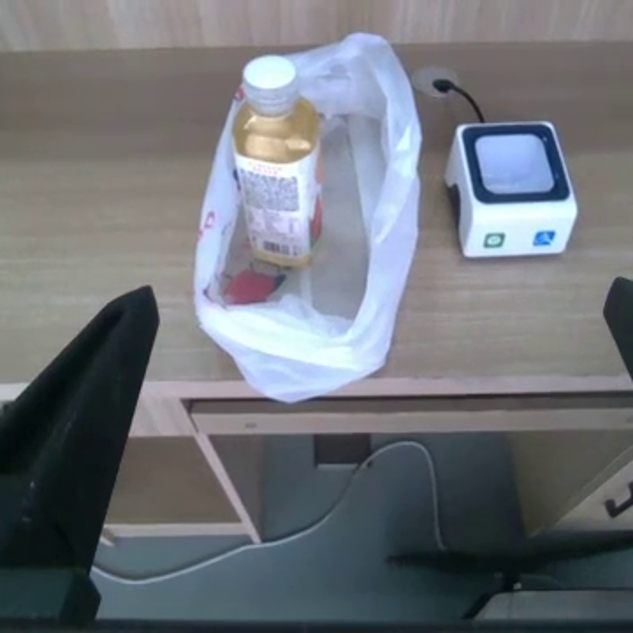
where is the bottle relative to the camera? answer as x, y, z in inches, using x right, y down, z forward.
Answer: (-1.4, -5.6, 16.4)
